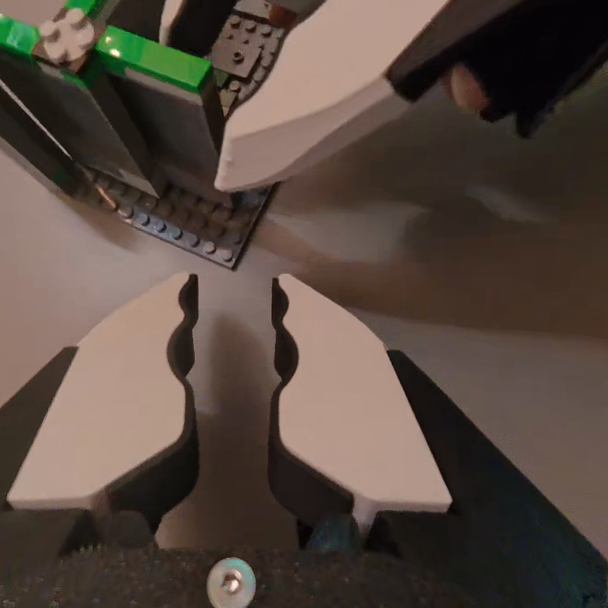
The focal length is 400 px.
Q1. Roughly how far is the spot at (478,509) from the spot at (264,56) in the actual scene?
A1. About 19.5 centimetres.

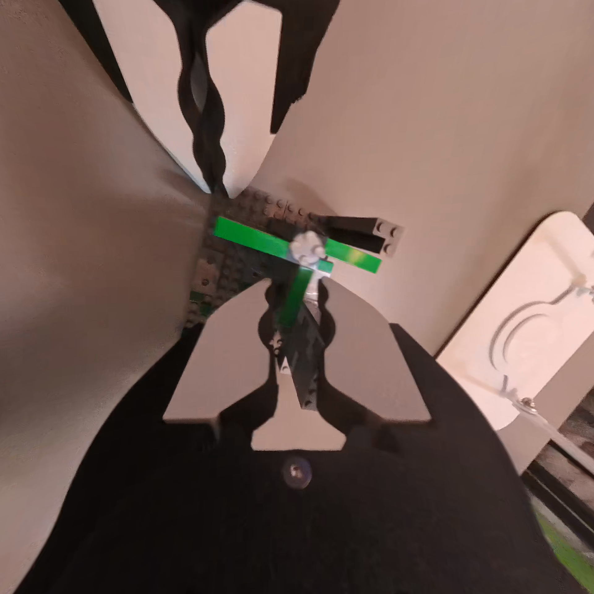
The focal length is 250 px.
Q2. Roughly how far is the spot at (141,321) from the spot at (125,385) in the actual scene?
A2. About 5.8 centimetres.

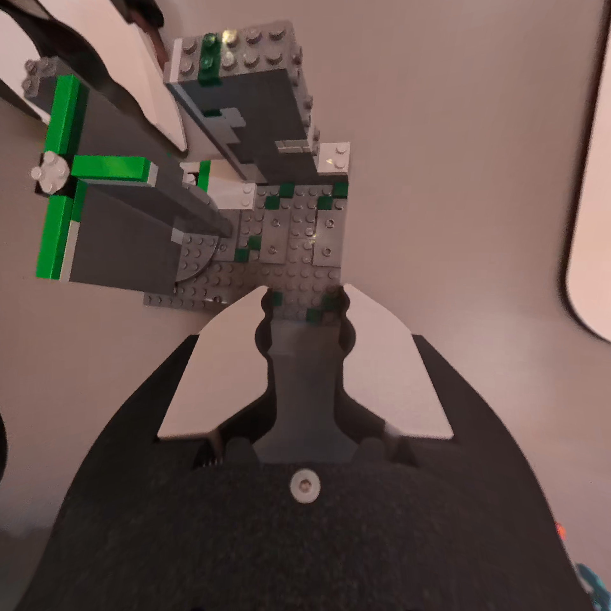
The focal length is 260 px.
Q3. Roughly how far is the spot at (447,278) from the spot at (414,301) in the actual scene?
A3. About 2.0 centimetres.

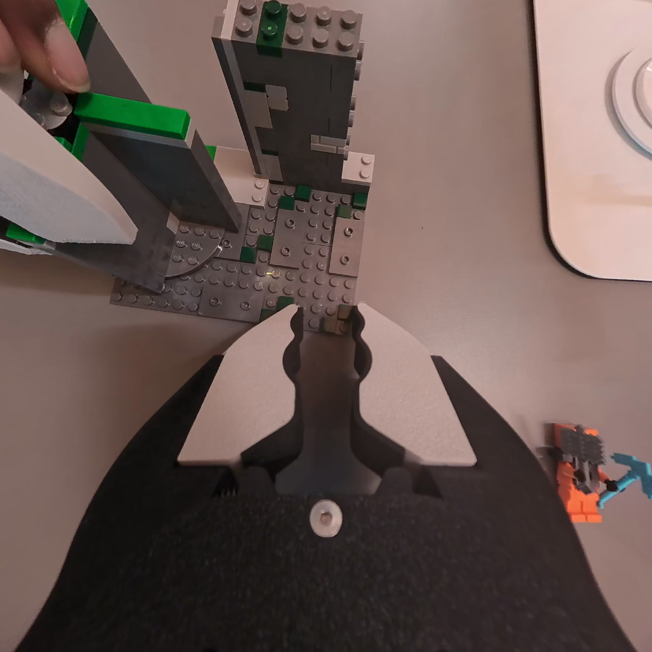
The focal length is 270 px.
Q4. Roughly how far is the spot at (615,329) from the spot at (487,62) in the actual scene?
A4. About 18.3 centimetres.

